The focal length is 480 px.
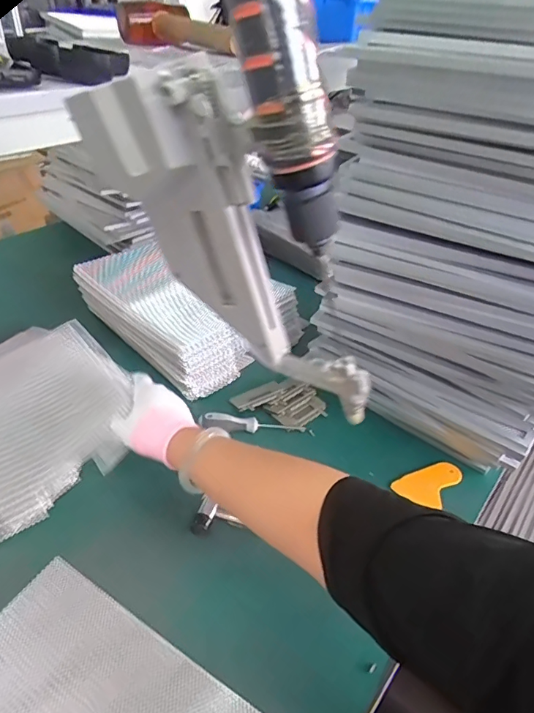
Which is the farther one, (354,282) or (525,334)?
(354,282)

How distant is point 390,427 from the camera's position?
29.97 inches

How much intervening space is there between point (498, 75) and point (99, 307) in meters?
0.702

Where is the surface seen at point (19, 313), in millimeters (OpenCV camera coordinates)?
(-598, -103, 1162)

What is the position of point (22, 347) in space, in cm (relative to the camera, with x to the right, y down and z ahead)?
(-40.1, -1.5, 78.9)

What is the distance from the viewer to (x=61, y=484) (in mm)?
615

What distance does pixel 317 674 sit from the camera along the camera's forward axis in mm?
484

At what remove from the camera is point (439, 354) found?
650 mm

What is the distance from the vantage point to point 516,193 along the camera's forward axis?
472 mm

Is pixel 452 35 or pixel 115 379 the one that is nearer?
pixel 452 35

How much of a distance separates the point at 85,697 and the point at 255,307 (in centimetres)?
42.7

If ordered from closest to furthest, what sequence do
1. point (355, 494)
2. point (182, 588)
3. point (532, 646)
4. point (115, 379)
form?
point (532, 646), point (355, 494), point (182, 588), point (115, 379)

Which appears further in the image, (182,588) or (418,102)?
(182,588)

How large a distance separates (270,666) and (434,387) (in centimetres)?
40.7

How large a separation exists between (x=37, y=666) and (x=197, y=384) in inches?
15.68

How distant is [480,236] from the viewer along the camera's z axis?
506mm

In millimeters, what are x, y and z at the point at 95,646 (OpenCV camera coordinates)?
(-176, 297, 494)

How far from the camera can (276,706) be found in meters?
0.459

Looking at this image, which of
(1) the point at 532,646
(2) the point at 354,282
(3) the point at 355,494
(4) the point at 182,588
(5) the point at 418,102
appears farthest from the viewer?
(2) the point at 354,282

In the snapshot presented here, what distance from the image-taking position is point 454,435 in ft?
2.231

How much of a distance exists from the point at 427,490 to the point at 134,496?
0.395m

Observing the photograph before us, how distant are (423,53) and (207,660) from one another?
24.73 inches

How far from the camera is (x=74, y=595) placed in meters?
0.526
